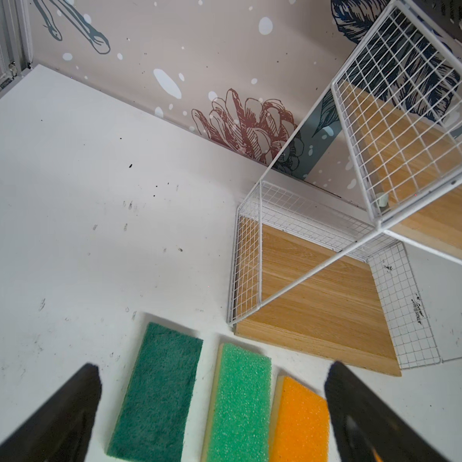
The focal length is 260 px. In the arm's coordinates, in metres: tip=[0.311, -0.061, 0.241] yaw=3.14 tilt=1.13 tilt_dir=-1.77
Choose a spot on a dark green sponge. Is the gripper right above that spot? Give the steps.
Dark green sponge: at (149, 426)
Going straight down, the gripper lands at: (126, 409)
Error right in the image ≈ 0.024 m
Error up in the image ≈ -0.012 m
Image right, in the arm's axes = (cos(yaw), sin(yaw)) = (cos(3.14), sin(3.14)) = (-1.000, 0.002)
Image up, in the arm's axes = (-sin(yaw), cos(yaw)) = (-0.002, -1.000)
Move = error right × image right + error up × image up = 0.024 × (-1.000, 0.002) + (-0.012) × (-0.002, -1.000) = (-0.024, 0.012) m
New position = tip + move = (0.311, -0.061) + (-0.024, 0.012) = (0.287, -0.049) m
Distance to move = √((-0.024)² + 0.012²) = 0.027 m
Lined up (within 0.02 m)? 0.027 ≥ 0.02, so no
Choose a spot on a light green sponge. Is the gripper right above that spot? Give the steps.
Light green sponge: at (237, 430)
Going straight down, the gripper lands at: (126, 409)
Error right in the image ≈ 0.120 m
Error up in the image ≈ -0.017 m
Image right, in the arm's axes = (cos(yaw), sin(yaw)) = (cos(3.14), sin(3.14)) = (-1.000, 0.002)
Image up, in the arm's axes = (-sin(yaw), cos(yaw)) = (-0.002, -1.000)
Move = error right × image right + error up × image up = 0.120 × (-1.000, 0.002) + (-0.017) × (-0.002, -1.000) = (-0.120, 0.017) m
New position = tip + move = (0.311, -0.061) + (-0.120, 0.017) = (0.191, -0.044) m
Distance to move = √((-0.120)² + 0.017²) = 0.121 m
Lined up (within 0.02 m)? 0.121 ≥ 0.02, so no
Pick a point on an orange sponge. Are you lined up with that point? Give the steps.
Orange sponge: at (298, 422)
Going straight down, the gripper lands at: (126, 409)
Error right in the image ≈ 0.204 m
Error up in the image ≈ -0.011 m
Image right, in the arm's axes = (cos(yaw), sin(yaw)) = (cos(3.14), sin(3.14)) = (-1.000, 0.002)
Image up, in the arm's axes = (-sin(yaw), cos(yaw)) = (-0.002, -1.000)
Move = error right × image right + error up × image up = 0.204 × (-1.000, 0.002) + (-0.011) × (-0.002, -1.000) = (-0.204, 0.011) m
New position = tip + move = (0.311, -0.061) + (-0.204, 0.011) = (0.107, -0.050) m
Distance to move = √((-0.204)² + 0.011²) = 0.204 m
Lined up (within 0.02 m)? 0.204 ≥ 0.02, so no
